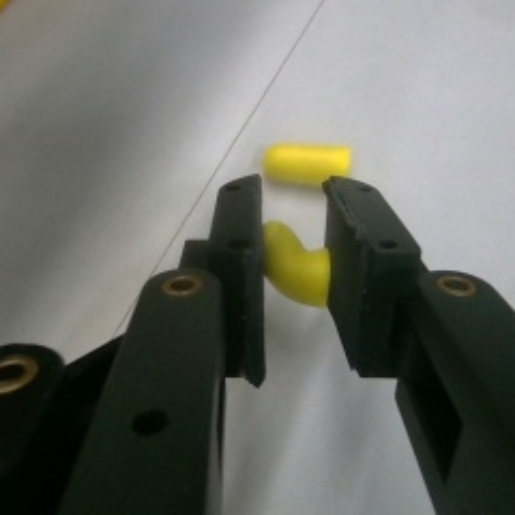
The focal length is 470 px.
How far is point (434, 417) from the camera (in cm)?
7.4
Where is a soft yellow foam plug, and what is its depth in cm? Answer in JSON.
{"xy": [303, 166], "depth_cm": 13.1}
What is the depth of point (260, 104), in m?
0.15
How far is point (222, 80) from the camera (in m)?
0.15
